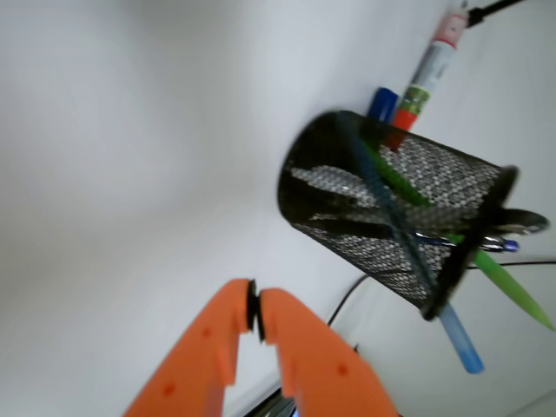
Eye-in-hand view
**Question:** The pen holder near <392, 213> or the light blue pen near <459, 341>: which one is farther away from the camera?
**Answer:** pen holder

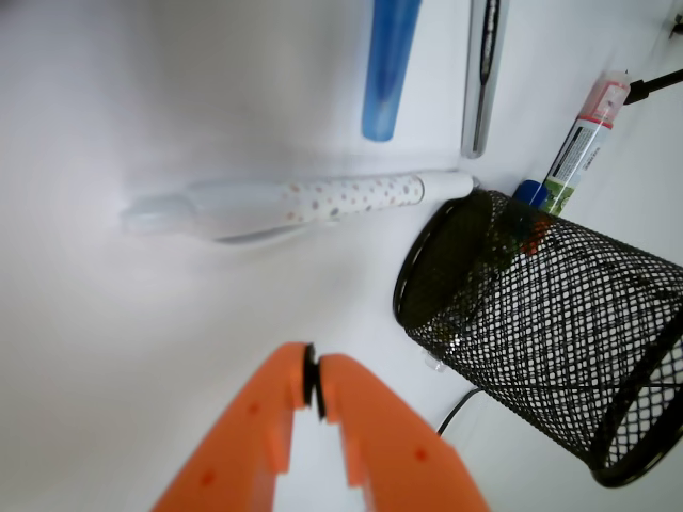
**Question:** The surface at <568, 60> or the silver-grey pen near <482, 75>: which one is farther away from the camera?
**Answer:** surface at <568, 60>

